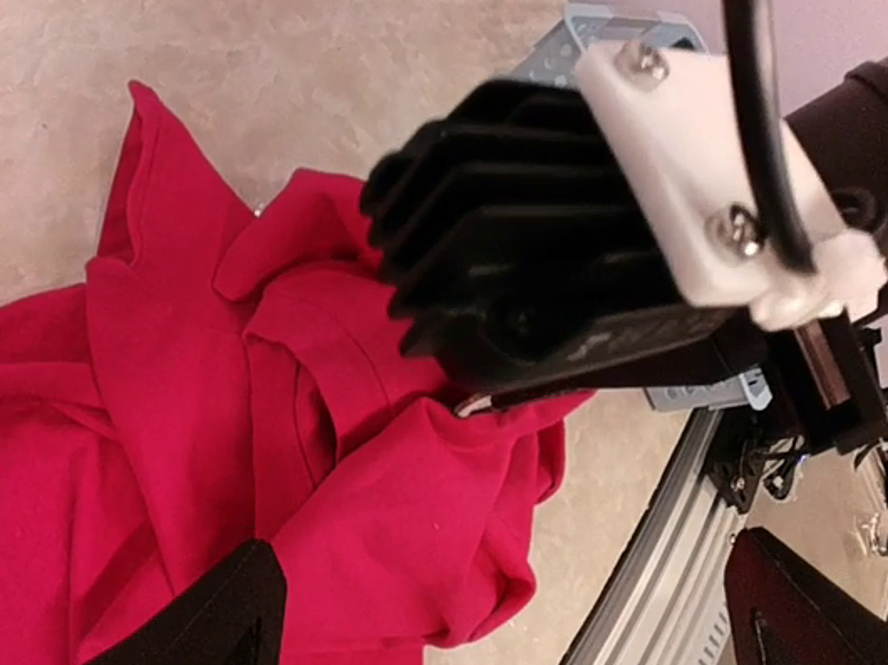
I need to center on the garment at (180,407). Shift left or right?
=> left
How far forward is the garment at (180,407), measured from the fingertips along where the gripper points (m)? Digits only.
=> 0.094
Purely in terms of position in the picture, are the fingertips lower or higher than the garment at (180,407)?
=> lower
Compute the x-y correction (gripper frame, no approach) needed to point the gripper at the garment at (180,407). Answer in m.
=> 0.119 to the left; 0.043 down
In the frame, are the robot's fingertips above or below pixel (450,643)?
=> above
